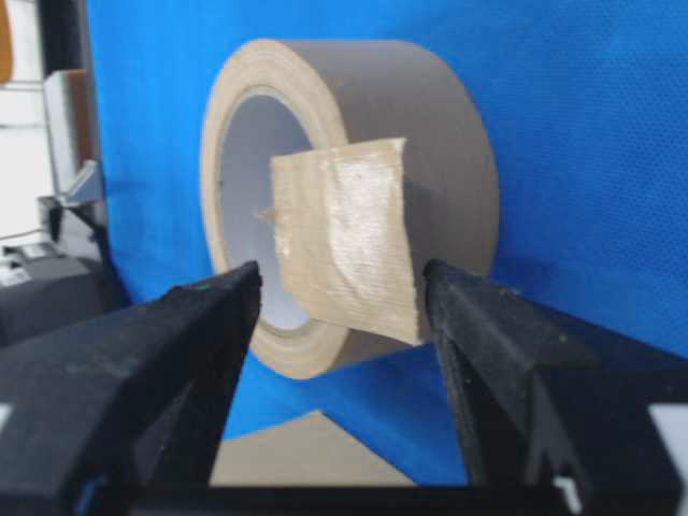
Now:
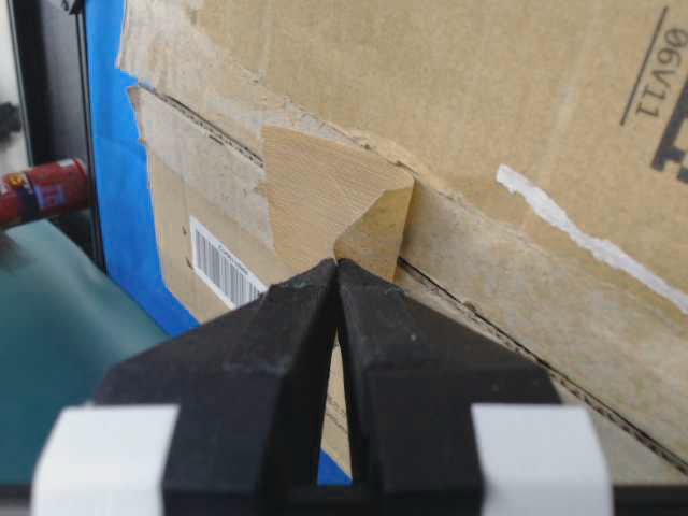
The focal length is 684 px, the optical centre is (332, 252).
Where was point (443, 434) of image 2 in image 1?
on the gripper
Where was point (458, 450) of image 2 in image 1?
on the gripper
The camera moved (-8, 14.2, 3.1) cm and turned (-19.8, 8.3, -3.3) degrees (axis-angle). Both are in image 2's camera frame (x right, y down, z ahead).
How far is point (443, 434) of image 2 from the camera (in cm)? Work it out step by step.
Match in image 1: it moves with the camera, so can't triangulate
Estimated depth ≈ 6.8 cm
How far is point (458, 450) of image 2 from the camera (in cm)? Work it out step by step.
Match in image 1: it moves with the camera, so can't triangulate
Estimated depth ≈ 6.6 cm
